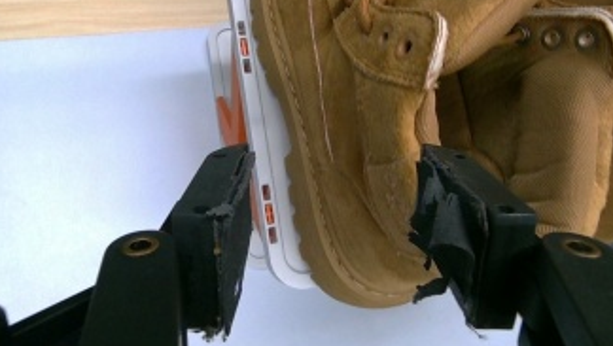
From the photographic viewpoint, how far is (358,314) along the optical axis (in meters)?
0.440

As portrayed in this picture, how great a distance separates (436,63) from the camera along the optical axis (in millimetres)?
127

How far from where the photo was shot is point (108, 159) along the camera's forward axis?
1.283ft

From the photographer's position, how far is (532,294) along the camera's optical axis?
7.4 centimetres

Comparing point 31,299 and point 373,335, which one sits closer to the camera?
point 31,299

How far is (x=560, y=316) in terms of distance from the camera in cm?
6.3

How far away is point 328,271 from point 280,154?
0.078 meters

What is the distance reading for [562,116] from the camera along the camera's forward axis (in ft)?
0.539

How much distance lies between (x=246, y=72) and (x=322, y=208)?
106 mm

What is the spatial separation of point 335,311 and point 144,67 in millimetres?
319

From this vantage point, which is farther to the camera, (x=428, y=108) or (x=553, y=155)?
(x=553, y=155)

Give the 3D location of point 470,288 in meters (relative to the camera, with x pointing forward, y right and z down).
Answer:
(0.080, 0.032, 0.022)

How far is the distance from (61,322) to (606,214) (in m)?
0.209

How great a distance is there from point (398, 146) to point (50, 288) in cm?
36.3

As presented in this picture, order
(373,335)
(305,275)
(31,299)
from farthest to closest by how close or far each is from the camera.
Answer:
(373,335)
(31,299)
(305,275)

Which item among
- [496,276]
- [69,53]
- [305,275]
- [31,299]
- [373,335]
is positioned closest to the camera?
[496,276]

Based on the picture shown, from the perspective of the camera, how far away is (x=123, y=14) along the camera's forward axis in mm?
424

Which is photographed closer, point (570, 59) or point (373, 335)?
point (570, 59)

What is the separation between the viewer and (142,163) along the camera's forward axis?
399mm

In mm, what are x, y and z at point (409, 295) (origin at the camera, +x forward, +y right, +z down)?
(224, 55, 66)

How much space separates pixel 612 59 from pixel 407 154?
96mm

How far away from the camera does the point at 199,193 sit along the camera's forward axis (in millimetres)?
83

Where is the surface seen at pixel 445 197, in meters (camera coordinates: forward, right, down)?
(0.089, 0.030, 0.005)
